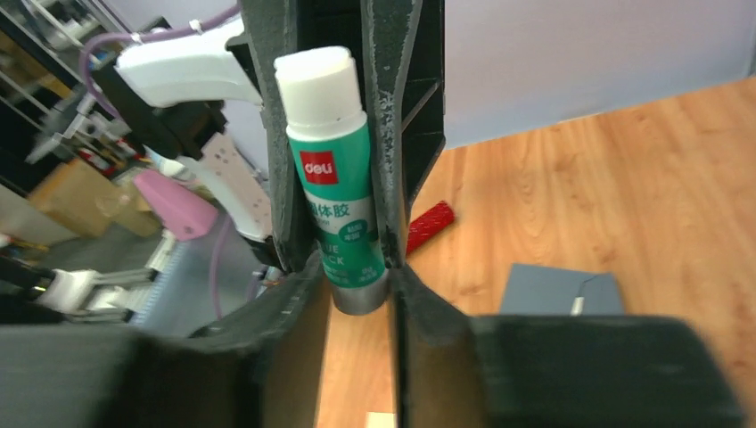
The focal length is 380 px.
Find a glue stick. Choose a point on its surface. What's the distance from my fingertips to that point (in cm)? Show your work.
Where the fingertips would meet: pixel (358, 258), depth ≈ 14.9 cm
Glue stick: pixel (316, 73), depth ≈ 7.7 cm
Ahead = object depth - fingertip depth = 7.7 - 14.9 = -7.2 cm
Right of the fingertips ≈ -0.6 cm
Down from the fingertips ≈ -4.6 cm
Straight-line distance = sqrt(ahead^2 + right^2 + down^2) = sqrt((-7.2)^2 + (-0.6)^2 + (-4.6)^2) = 8.6 cm
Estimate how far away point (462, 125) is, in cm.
78.9
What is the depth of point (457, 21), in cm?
63.4
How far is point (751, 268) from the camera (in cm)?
41.3
